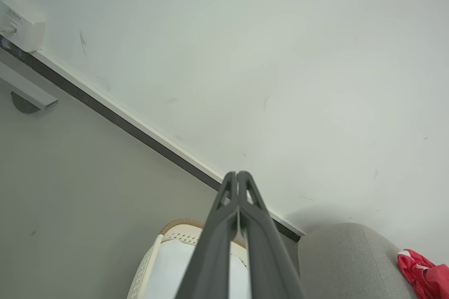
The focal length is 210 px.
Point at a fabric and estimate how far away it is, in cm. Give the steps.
Position in the image: (350, 273)
Endpoints: (299, 263), (395, 263)
Size in the image = 395 - 299 = 96 px
Actual size ≈ 26.4 cm
Depth = focal length · actual size / size in the image = 210 · 26.4 / 96 = 57.8 cm
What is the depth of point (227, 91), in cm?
57.0
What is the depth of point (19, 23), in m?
0.476
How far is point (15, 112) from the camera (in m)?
0.493
